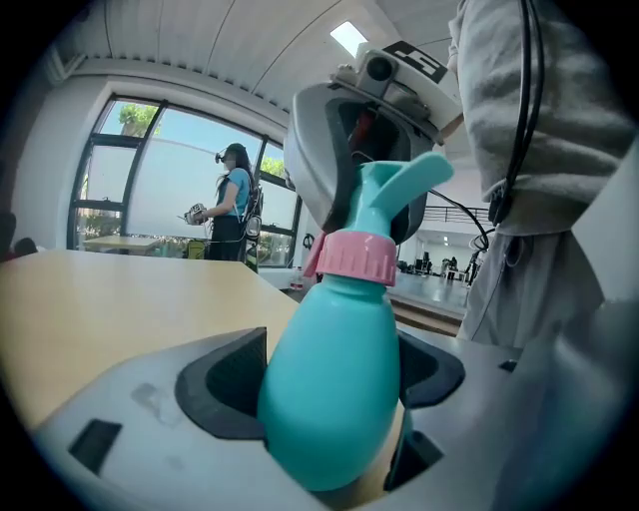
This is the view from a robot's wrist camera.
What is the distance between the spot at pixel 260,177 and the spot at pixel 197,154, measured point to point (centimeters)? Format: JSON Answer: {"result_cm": 100.8}
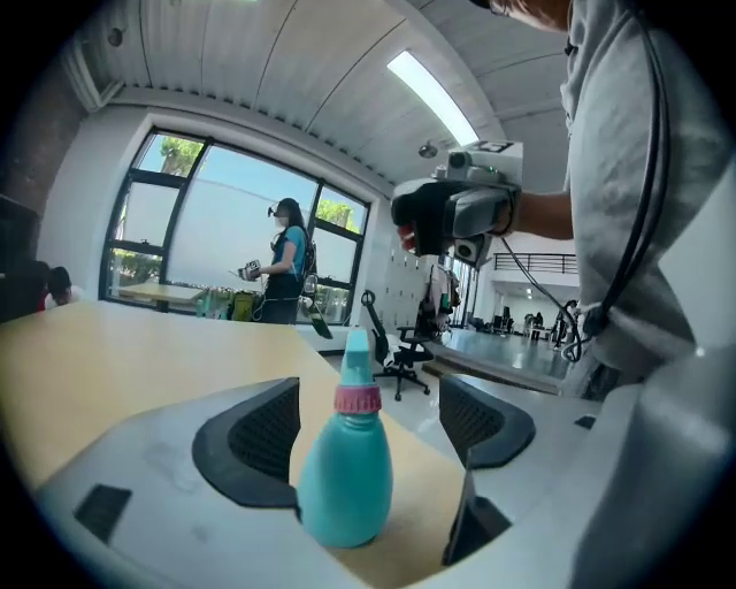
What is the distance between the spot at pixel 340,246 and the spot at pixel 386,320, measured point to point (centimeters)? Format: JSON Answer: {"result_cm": 135.2}
